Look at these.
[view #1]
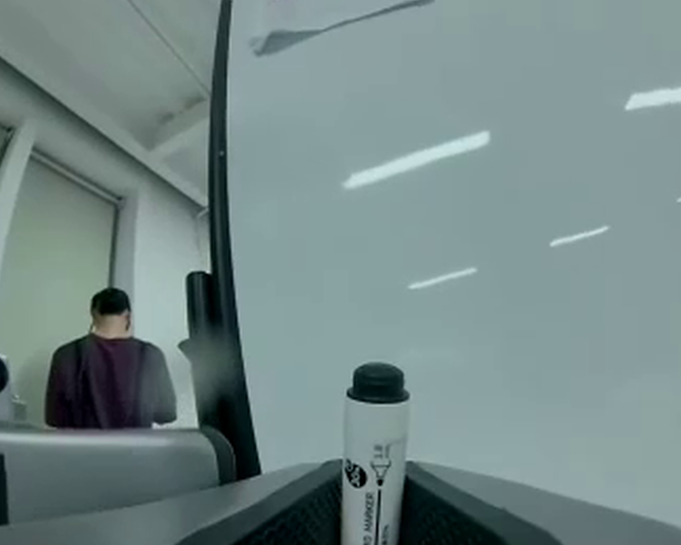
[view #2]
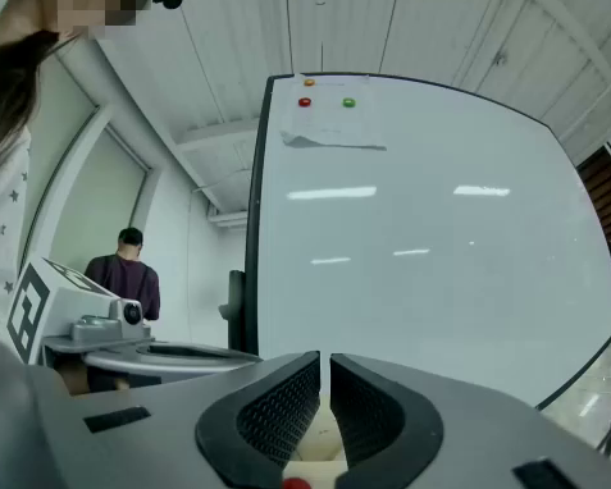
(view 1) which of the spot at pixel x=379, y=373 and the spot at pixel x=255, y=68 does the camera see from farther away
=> I'd go with the spot at pixel x=255, y=68.
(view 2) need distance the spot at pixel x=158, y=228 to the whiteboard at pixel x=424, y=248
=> My estimate is 210.5 cm.
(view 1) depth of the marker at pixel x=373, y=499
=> 7.7 cm from the camera.
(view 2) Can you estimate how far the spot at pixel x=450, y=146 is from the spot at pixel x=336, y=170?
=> approx 27.4 cm
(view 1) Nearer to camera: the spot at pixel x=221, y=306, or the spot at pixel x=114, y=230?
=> The spot at pixel x=221, y=306 is the nearer one.
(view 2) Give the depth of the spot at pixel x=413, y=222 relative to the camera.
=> Roughly 28.0 cm.
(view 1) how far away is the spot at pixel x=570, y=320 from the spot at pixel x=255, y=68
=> Roughly 39.1 cm in a straight line.
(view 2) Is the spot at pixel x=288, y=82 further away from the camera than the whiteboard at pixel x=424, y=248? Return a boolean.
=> true
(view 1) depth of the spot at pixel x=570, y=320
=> Roughly 16.7 cm from the viewpoint.
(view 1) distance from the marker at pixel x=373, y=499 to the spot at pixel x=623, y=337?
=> They're about 18.6 cm apart.
